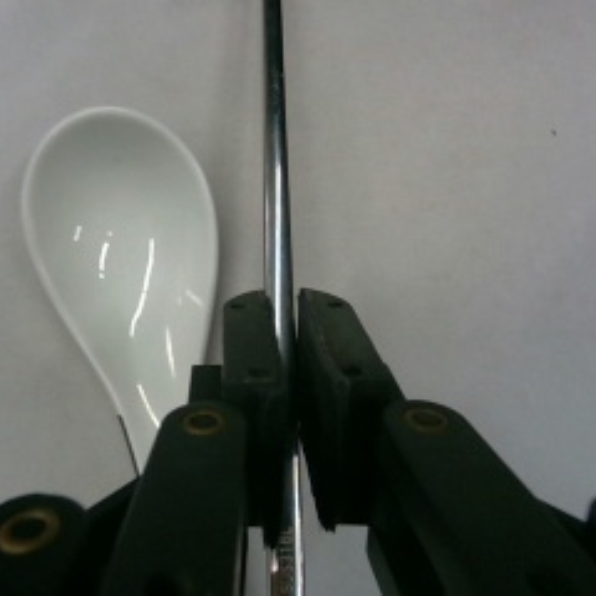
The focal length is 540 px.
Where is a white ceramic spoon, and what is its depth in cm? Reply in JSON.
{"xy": [120, 217], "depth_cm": 13.2}
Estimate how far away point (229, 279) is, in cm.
13.6
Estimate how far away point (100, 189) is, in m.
0.126
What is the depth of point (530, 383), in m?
0.133
